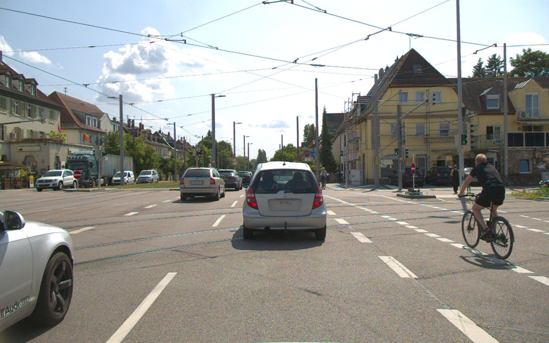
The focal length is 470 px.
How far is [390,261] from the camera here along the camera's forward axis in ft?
25.1

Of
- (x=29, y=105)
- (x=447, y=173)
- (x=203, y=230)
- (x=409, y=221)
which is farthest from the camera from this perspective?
(x=29, y=105)

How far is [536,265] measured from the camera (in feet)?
24.8

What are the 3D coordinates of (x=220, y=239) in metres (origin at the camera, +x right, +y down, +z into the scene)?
(-1.12, 1.35, 9.77)

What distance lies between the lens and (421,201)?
69.3 feet

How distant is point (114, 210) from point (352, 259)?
37.4ft

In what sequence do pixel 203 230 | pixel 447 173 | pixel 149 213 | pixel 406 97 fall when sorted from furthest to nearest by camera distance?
1. pixel 406 97
2. pixel 447 173
3. pixel 149 213
4. pixel 203 230

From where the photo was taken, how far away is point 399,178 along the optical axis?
36659 millimetres

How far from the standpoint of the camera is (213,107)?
4723cm

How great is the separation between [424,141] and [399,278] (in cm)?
4021

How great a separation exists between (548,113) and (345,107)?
1934cm

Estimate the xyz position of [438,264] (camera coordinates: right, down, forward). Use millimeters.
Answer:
(2627, 1418, 7515)

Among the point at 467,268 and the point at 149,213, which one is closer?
the point at 467,268

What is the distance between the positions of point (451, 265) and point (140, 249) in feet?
17.6

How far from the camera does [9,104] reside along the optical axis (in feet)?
177

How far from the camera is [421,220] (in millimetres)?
13301

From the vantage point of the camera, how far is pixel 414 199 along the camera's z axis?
22.4 m

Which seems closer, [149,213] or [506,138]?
[149,213]

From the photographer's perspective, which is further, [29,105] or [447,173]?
[29,105]

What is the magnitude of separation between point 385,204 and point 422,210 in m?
2.81

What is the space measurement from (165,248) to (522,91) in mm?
44267

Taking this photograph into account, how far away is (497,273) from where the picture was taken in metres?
6.93

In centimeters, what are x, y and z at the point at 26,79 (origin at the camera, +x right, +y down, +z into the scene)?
(-3105, -1096, 5910)
